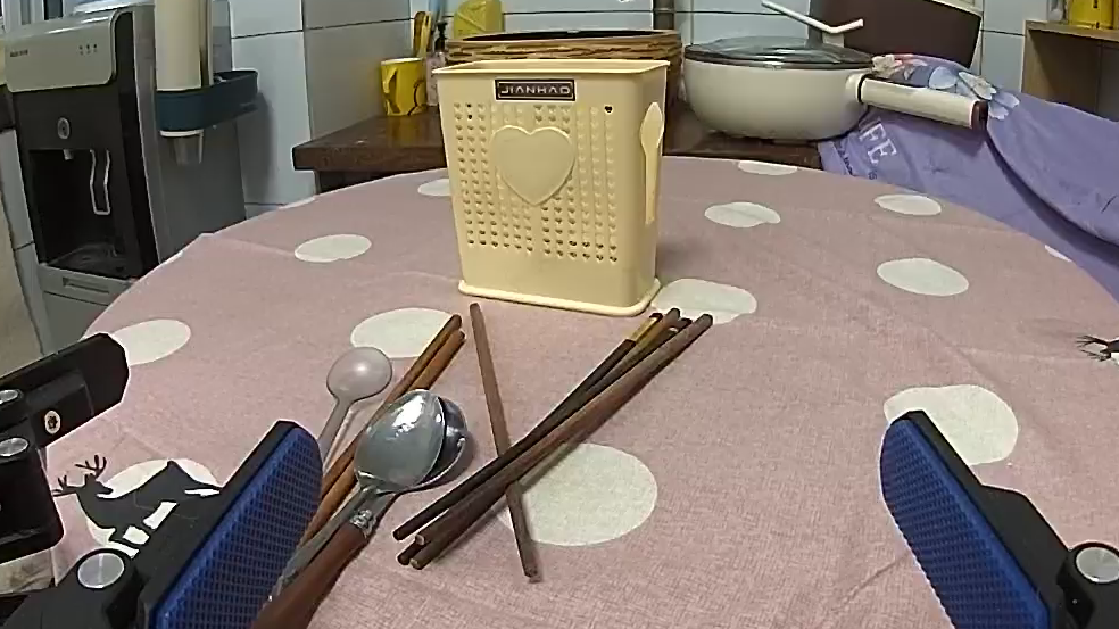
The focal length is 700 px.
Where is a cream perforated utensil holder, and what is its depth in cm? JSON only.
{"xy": [549, 141], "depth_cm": 42.0}
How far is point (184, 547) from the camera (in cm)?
7.0
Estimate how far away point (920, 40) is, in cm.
103.0
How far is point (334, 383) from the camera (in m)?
0.342
